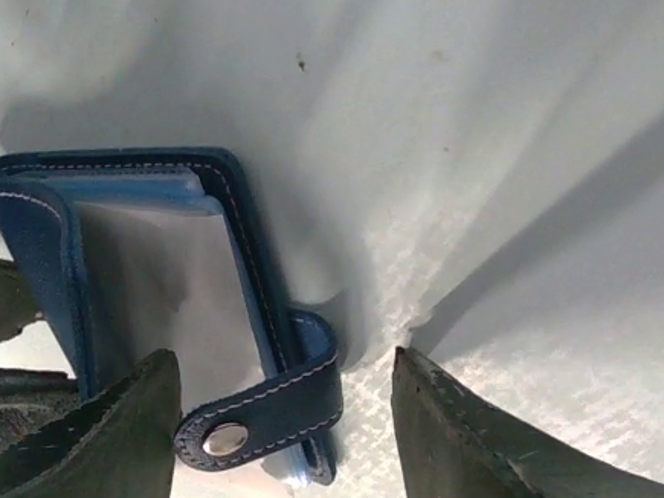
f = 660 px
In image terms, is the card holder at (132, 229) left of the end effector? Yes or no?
yes
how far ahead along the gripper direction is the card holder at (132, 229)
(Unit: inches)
1.1 in
